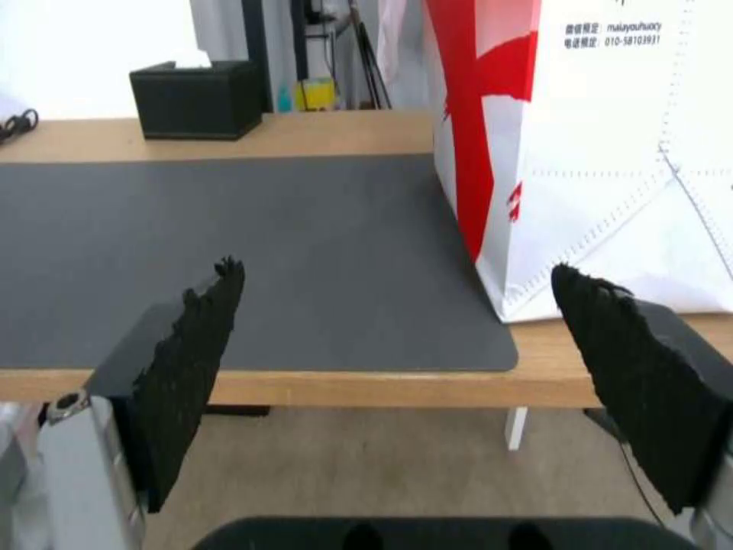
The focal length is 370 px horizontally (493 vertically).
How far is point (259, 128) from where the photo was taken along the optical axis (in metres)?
0.75

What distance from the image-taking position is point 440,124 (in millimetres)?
358

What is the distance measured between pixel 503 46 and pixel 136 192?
20.27 inches

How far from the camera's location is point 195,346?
0.09 metres

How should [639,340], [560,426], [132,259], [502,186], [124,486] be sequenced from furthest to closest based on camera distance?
[560,426]
[132,259]
[502,186]
[639,340]
[124,486]

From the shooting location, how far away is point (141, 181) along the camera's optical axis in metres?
0.56

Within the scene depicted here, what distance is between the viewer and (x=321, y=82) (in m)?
1.04

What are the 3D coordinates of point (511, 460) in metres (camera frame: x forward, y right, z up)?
(1.156, 0.445, -0.433)

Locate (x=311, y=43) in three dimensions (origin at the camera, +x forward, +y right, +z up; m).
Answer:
(1.753, -0.274, 0.825)

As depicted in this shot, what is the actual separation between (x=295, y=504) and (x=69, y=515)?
1.10m

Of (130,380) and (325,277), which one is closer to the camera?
(130,380)

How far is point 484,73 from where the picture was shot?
26.7 centimetres

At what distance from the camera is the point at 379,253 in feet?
1.32

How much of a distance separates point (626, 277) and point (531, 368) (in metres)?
0.09

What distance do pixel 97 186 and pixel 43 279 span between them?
0.707 feet

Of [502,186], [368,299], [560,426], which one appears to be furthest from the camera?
[560,426]

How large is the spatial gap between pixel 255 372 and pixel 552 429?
3.988 ft

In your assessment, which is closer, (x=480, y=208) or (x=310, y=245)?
(x=480, y=208)

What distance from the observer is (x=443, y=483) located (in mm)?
1103

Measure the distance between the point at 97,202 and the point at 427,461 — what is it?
0.98 m

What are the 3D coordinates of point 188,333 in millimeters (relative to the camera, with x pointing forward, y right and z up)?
(90, -44, -11)

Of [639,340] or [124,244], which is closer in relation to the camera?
[639,340]

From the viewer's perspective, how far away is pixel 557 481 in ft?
3.62
